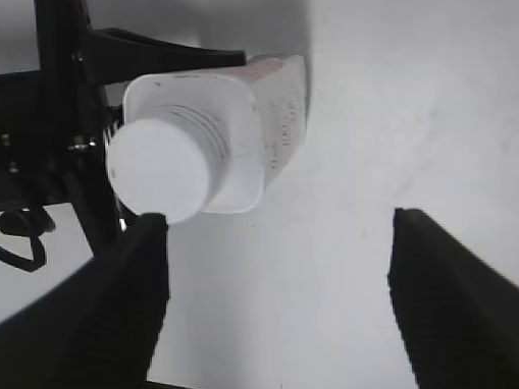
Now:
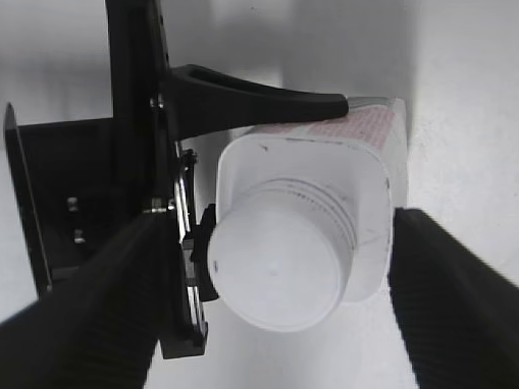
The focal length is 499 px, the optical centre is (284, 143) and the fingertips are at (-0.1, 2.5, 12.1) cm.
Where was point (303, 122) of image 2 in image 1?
[201, 69]
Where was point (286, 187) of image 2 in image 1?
[168, 109]
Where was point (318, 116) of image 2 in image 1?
[216, 65]
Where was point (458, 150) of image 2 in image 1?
[349, 97]
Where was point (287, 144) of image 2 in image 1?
[175, 80]
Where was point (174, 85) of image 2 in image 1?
[90, 40]
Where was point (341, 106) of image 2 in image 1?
[236, 58]
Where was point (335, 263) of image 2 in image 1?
[204, 163]
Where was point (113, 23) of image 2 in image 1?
out of view
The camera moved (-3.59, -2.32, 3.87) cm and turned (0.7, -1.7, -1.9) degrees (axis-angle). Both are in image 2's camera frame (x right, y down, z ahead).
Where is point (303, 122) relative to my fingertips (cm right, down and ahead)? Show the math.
Same point in image 1: (201, 69)
Lens distortion: small
Corrected for the turn = (201, 69) rotated by (-0.7, 1.7, 1.9) degrees = (219, 73)
Shift in x = 219 - 303 = -84 px
Pixels from centre = 219 - 284 = -65 px
Depth = (focal length * move right - pixels from centre * move ahead) / shift = (499 * (-3.59) - (-65) * 3.87) / (-84) = (-1791.41 - (-251.55)) / (-84) = -1539.86 / (-84) = 18.3 cm
Right of the camera = (x - centre x) * depth / focal length = (303 - 284) * 18.3 / 499 = 0.7 cm
Down from the camera = (y - centre y) * depth / focal length = (122 - 143) * 18.3 / 499 = -0.8 cm
From the fingertips = (right, down, depth) - fingertips = (0.7, -0.8, 18.3) - (-0.1, 2.5, 12.1) = (0.8, -3.3, 6.2) cm
Between the fingers? no
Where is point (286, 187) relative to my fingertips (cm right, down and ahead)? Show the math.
Same point in image 1: (168, 109)
Lens distortion: small
Corrected for the turn = (168, 109) rotated by (-0.7, 1.7, 1.9) degrees = (185, 112)
Shift in x = 185 - 286 = -101 px
Pixels from centre = 185 - 284 = -99 px
Depth = (focal length * move right - pixels from centre * move ahead) / shift = (499 * (-3.59) - (-99) * 3.87) / (-101) = (-1791.41 - (-383.13)) / (-101) = -1408.28 / (-101) = 13.9 cm
Right of the camera = (x - centre x) * depth / focal length = (286 - 284) * 13.9 / 499 = 0.1 cm
Down from the camera = (y - centre y) * depth / focal length = (187 - 143) * 13.9 / 499 = 1.2 cm
From the fingertips = (right, down, depth) - fingertips = (0.1, 1.2, 13.9) - (-0.1, 2.5, 12.1) = (0.2, -1.3, 1.8) cm
Between the fingers? no
